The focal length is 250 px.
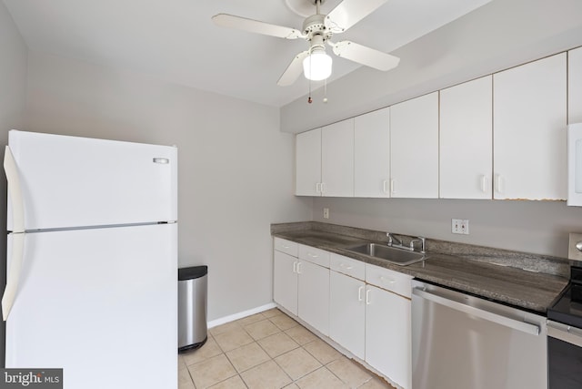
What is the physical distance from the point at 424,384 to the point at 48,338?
6.84 ft

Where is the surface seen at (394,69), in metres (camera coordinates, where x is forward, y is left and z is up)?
(1.83, -0.74, 0.89)

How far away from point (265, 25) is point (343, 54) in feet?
1.42

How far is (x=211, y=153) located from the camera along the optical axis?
265 cm

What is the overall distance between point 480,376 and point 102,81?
10.8 ft

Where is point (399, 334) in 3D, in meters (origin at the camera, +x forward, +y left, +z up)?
(1.72, -0.73, -0.95)

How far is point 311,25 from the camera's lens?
1.19 metres

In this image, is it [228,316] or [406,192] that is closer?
[406,192]

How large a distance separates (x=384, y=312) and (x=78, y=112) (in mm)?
2808

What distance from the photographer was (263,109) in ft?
9.83

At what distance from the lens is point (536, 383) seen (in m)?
1.16

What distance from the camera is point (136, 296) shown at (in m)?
1.46

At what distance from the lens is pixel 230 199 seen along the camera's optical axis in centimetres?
277

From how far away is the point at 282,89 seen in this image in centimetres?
259

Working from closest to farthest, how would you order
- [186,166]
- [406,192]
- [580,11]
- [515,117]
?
1. [580,11]
2. [515,117]
3. [406,192]
4. [186,166]

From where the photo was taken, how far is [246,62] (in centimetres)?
204

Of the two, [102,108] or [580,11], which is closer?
[580,11]

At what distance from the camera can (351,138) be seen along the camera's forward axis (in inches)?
97.7

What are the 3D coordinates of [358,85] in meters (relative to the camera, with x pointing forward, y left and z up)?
(2.10, -0.56, 0.90)

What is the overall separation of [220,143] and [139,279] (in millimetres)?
1615

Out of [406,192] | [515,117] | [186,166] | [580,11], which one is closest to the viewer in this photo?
[580,11]

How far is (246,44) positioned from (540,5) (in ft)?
5.32

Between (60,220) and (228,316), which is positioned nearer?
(60,220)
